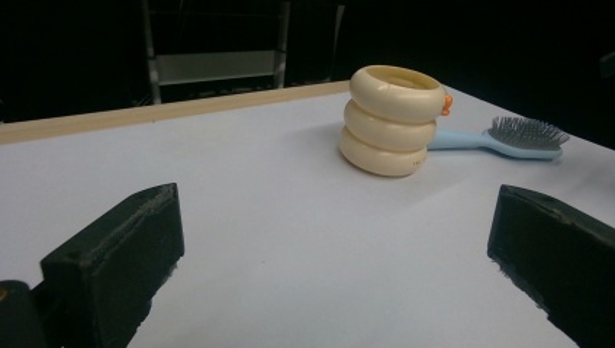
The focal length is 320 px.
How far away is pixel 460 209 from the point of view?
320 mm

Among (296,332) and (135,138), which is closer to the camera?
(296,332)

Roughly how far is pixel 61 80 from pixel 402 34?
139.8 cm

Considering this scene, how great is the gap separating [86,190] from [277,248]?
0.175 metres

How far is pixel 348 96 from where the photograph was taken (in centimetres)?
54.4

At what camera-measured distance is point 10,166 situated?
0.927ft

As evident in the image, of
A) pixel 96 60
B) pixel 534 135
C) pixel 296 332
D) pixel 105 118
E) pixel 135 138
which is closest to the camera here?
pixel 296 332

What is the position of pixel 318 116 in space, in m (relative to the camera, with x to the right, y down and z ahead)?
(0.015, -0.084, 0.460)

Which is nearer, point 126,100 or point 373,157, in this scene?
point 373,157

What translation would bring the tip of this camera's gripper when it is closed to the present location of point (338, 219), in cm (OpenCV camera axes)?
(1.8, 3.3, 16.9)

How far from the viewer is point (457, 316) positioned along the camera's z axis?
0.712 ft

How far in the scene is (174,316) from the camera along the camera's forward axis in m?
0.190

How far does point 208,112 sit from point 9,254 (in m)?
0.261

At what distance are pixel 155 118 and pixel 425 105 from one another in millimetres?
317

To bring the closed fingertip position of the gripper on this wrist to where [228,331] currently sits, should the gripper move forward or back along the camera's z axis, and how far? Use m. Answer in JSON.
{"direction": "forward", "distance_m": 0.074}

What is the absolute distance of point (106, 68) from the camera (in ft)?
3.981

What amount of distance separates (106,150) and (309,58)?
2.012m

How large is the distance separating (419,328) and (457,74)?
3.830 ft

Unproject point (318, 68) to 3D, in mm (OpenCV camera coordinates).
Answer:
(76, -752, 2244)

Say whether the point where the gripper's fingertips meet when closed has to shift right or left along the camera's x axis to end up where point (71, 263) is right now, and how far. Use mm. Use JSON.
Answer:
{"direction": "left", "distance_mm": 49}

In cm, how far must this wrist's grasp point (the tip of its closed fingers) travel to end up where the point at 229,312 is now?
13.0

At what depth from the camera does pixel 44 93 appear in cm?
118.2

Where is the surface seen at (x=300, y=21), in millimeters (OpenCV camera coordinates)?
(-43, -965, 1975)

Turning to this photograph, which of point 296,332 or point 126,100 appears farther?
point 126,100

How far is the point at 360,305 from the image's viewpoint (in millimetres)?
214

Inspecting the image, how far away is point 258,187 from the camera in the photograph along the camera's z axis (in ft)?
0.999

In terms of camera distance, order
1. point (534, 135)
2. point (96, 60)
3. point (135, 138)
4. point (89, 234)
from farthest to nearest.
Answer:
point (96, 60) > point (534, 135) > point (135, 138) > point (89, 234)
